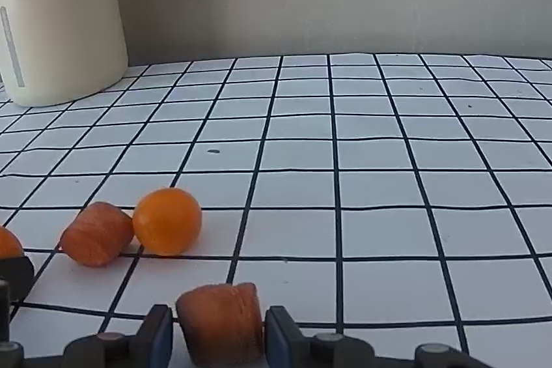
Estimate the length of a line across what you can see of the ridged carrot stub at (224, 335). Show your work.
Real span ≈ 2.7 cm
Opposite edges: (213, 284), (231, 367)
Apparent span = √((231 − 213)² + (367 − 284)²) = 85 px
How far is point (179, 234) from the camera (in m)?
0.22
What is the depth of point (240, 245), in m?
0.23
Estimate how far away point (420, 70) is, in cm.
41.6
